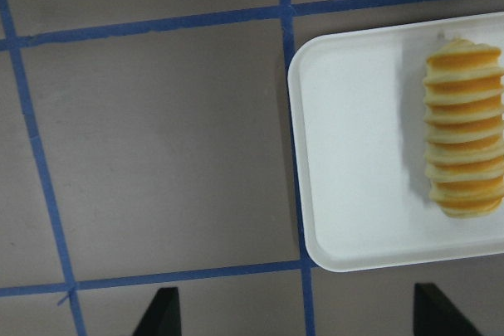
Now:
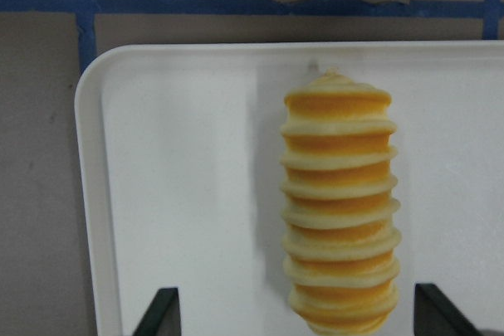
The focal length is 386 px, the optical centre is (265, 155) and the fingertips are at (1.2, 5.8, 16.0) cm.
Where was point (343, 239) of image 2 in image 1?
[473, 148]
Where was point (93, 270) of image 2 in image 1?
[300, 188]
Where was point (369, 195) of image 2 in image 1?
[490, 117]
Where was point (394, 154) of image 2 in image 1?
out of view
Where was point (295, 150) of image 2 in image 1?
[437, 93]
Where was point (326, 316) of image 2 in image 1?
[462, 201]
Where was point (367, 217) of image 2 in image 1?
[489, 132]
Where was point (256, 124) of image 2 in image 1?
[402, 79]
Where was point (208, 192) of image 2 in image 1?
[370, 129]
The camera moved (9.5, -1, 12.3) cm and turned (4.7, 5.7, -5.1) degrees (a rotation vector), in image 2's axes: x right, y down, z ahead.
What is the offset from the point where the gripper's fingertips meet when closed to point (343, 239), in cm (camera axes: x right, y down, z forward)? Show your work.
Match in image 1: (473, 148)
Lens distortion: small
Corrected for the turn = (473, 148) rotated by (-4.7, -5.7, 5.1) degrees = (425, 195)
Parallax in x = 425 - 343 = 82 px
Pixels from centre = 425 - 265 = 160 px
Depth = (focal length * move right - pixels from centre * move ahead) / parallax = (386 * 9.5 - 160 * 12.3) / 82 = (3667 - 1968) / 82 = 1699 / 82 = 20.7 cm
Right of the camera = (x - centre x) * depth / focal length = (343 - 265) * 20.7 / 386 = 4.2 cm
Down from the camera = (y - centre y) * depth / focal length = (239 - 155) * 20.7 / 386 = 4.5 cm
Offset = (right, down, depth) - fingertips = (4.2, 4.5, 20.7) - (1.2, 5.8, 16.0) = (3.0, -1.3, 4.7) cm
Between the fingers? no
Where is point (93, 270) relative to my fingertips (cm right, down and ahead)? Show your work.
Match in image 1: (300, 188)
Lens distortion: small
Corrected for the turn = (300, 188) rotated by (-4.7, -5.7, 5.1) degrees = (257, 221)
Parallax in x = 257 - 93 = 164 px
Pixels from centre = 257 - 265 = -8 px
Depth = (focal length * move right - pixels from centre * move ahead) / parallax = (386 * 9.5 - (-8) * 12.3) / 164 = (3667 - (-98.4)) / 164 = 3765.4 / 164 = 23.0 cm
Right of the camera = (x - centre x) * depth / focal length = (93 - 265) * 23.0 / 386 = -10.2 cm
Down from the camera = (y - centre y) * depth / focal length = (270 - 155) * 23.0 / 386 = 6.9 cm
Offset = (right, down, depth) - fingertips = (-10.2, 6.9, 23.0) - (1.2, 5.8, 16.0) = (-11.4, 1.1, 7.0) cm
Between the fingers? no
